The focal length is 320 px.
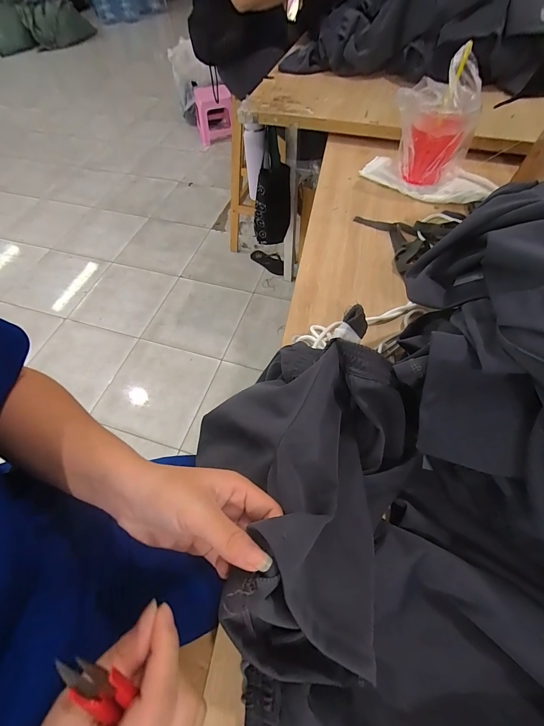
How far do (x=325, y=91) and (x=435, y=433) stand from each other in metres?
0.937

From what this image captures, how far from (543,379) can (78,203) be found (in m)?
2.510

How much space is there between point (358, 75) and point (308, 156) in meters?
0.277

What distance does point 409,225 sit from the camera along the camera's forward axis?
23.89 inches

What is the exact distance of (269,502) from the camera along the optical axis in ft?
0.808

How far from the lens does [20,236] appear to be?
186.4 centimetres

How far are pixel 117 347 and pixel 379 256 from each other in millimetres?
1241

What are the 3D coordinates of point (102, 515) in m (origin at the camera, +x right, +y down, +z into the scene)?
(-0.170, 0.153, 0.319)

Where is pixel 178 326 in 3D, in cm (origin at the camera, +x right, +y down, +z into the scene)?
(-43.2, -16.8, 146.2)

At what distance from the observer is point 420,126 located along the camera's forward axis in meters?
0.606

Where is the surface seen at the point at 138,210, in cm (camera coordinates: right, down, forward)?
(-83.4, -95.2, 197.2)

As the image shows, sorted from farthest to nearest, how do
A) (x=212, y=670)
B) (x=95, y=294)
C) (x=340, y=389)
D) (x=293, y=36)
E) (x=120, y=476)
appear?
1. (x=95, y=294)
2. (x=293, y=36)
3. (x=340, y=389)
4. (x=212, y=670)
5. (x=120, y=476)

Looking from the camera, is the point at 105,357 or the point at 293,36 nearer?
the point at 293,36

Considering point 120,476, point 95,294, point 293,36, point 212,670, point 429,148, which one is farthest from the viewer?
point 95,294

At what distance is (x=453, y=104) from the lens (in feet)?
1.834

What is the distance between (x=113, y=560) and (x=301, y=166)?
1188 millimetres

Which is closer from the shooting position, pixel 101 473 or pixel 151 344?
pixel 101 473

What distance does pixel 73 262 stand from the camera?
68.80 inches

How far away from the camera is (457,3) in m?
0.721

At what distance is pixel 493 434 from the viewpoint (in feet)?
0.926

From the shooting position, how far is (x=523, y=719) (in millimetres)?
257

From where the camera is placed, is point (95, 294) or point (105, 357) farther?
point (95, 294)

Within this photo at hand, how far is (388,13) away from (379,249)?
0.693 m
